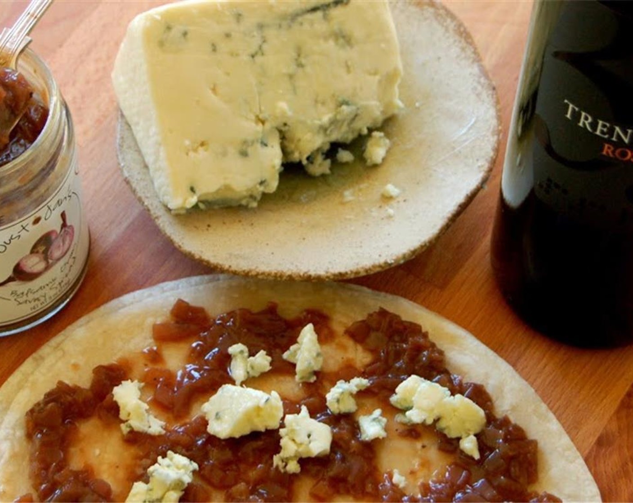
Q: What's the distance from my viewpoint to the crumbled blue cheese @ [440, 411]?
A: 438 millimetres
Q: Check the length of the crumbled blue cheese @ [440, 411].
A: 30 millimetres
